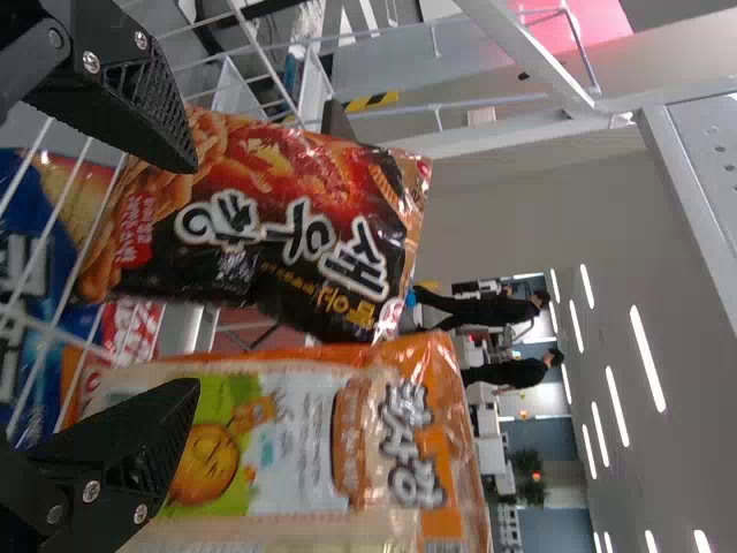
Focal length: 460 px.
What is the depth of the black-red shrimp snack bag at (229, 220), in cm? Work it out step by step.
Real size ≈ 18.6 cm
Edge pixels: (115, 198), (415, 256)
Apparent size = sqrt((415 - 115)^2 + (256 - 198)^2) = 306 px
Depth = focal length * real size / apparent size = 460 * 18.6 / 306 = 28.0 cm
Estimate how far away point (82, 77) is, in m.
0.101
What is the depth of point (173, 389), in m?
0.146
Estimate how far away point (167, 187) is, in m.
0.268
